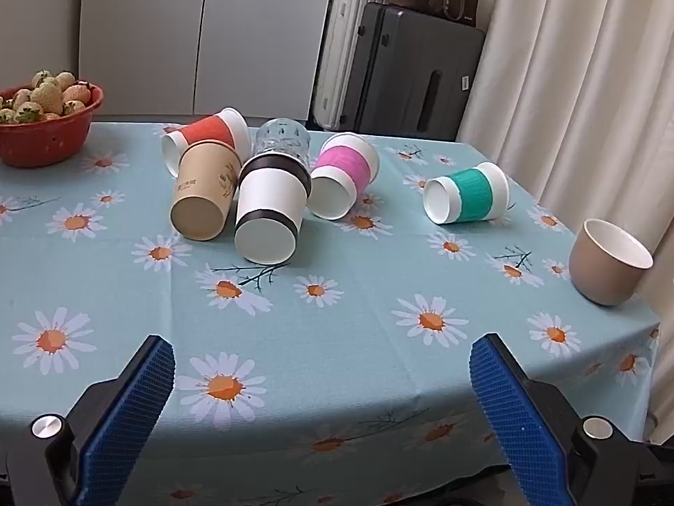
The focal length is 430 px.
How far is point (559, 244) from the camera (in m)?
0.514
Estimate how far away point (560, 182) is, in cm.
107.4
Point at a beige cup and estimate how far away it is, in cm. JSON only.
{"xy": [608, 262], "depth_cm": 37.6}
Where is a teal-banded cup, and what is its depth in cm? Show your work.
Pixel: (474, 194)
Edge pixels: (463, 170), (469, 221)
Size in pixels = sqrt((469 - 463)^2 + (221 - 170)^2) = 51 px
Actual size: about 6.0 cm
Depth = focal length * actual size / size in pixels = 430 * 6.0 / 51 = 50.6 cm
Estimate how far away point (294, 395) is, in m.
0.266
